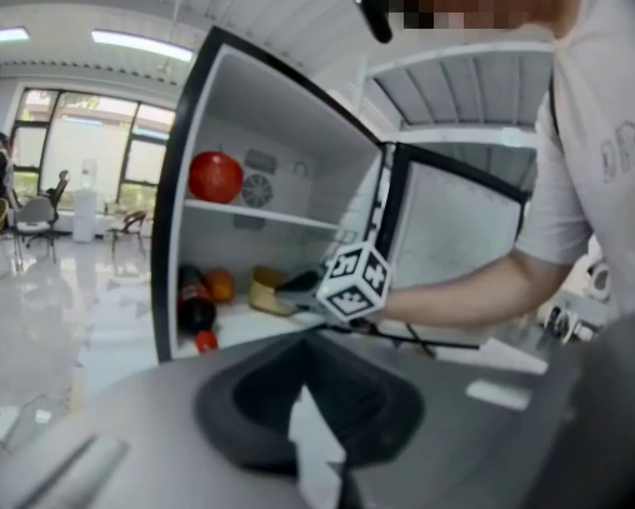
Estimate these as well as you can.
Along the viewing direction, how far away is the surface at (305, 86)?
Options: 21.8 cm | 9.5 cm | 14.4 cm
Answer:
21.8 cm
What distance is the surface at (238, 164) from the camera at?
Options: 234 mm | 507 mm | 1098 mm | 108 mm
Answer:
234 mm
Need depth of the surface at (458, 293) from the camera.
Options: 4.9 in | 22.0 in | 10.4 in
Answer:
10.4 in
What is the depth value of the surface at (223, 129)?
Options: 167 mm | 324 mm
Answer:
324 mm
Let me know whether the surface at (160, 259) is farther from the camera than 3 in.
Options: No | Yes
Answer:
Yes
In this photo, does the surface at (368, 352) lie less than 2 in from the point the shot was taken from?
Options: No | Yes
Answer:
No
